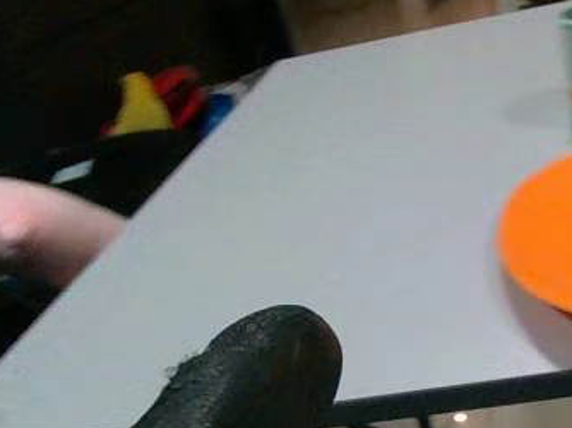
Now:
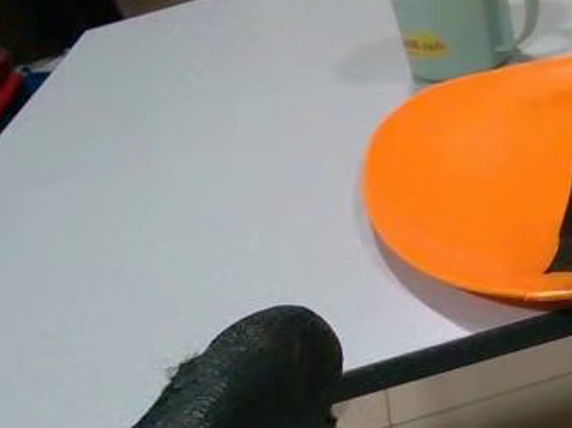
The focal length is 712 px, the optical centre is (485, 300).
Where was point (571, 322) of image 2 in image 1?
out of view
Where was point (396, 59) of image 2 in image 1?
[560, 108]
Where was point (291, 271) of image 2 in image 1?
[450, 287]
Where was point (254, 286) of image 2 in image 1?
[415, 296]
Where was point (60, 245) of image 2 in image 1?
[246, 241]
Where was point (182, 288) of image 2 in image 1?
[350, 290]
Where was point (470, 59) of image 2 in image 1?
out of view
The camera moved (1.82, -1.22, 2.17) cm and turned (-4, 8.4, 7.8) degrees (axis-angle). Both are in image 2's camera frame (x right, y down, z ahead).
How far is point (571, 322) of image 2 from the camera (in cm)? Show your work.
Same point in image 1: out of view, so can't triangulate
Depth ≈ 27.5 cm
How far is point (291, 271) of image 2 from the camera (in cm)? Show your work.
Same point in image 1: (450, 287)
Lens distortion: small
Without the rotation = (450, 287) rotated by (4, -8.4, -7.8) degrees = (339, 249)
Parallax in x = 339 - 291 = 48 px
Pixels from centre = 339 - 485 = -146 px
Depth = (focal length × move right - pixels from centre × move ahead) / parallax = (712 × 1.82 - (-146) × 2.17) / 48 = (1295.84 - (-316.82)) / 48 = 1612.66 / 48 = 33.6 cm
